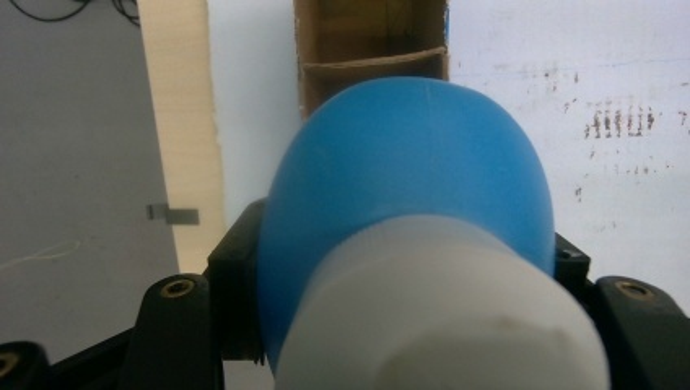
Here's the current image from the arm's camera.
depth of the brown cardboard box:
38.5 centimeters.
